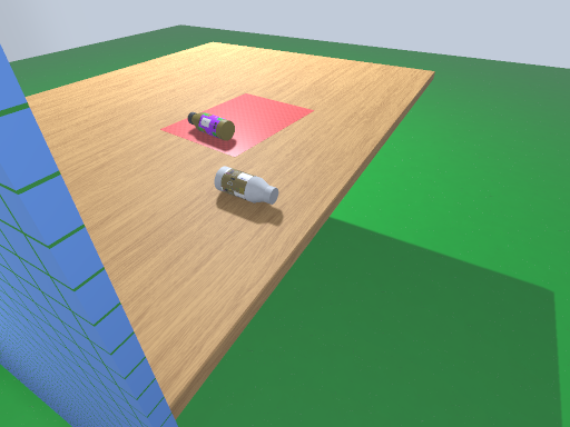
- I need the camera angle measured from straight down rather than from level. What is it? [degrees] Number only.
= 52
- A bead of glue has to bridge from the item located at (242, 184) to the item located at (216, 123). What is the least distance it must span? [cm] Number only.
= 17.5
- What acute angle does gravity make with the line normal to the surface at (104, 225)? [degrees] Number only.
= 0
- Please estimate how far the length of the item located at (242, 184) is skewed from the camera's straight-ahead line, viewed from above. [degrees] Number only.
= 59
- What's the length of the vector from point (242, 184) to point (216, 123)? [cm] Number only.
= 26.5
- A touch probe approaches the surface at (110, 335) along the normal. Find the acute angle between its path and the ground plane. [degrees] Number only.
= 0
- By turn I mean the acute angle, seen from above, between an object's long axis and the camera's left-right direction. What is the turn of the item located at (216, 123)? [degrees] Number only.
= 38
